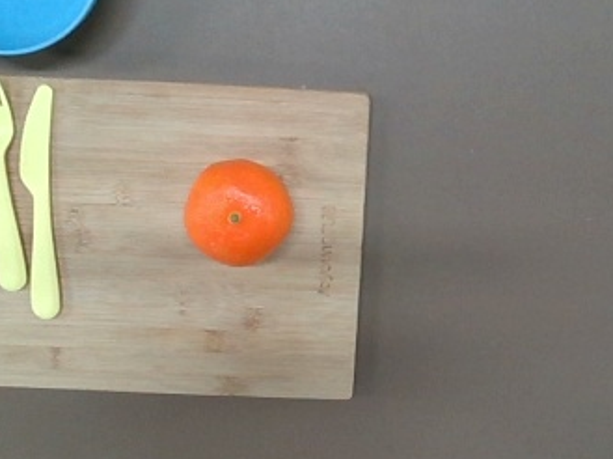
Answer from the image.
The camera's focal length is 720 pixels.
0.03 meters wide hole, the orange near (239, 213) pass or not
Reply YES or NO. NO.
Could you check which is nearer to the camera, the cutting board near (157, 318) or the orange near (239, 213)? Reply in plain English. The orange is closest.
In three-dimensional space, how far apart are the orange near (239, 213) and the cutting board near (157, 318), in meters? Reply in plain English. My estimate is 0.129 meters.
